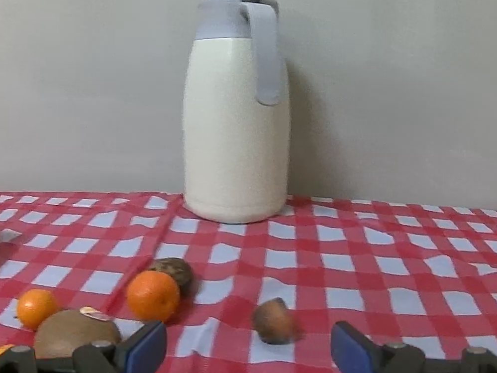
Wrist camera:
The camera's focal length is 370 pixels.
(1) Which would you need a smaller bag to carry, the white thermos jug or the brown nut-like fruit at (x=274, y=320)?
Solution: The brown nut-like fruit.
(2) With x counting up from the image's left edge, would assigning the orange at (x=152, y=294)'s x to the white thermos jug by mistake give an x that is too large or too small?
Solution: Too small.
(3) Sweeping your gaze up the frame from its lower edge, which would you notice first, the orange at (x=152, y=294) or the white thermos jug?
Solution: The orange.
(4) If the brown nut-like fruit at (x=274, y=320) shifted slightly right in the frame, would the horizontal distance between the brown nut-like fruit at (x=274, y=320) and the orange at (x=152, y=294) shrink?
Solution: No.
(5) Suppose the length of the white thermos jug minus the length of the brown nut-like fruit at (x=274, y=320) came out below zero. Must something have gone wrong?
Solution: Yes.
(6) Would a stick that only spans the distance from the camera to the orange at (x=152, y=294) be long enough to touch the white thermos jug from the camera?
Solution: No.
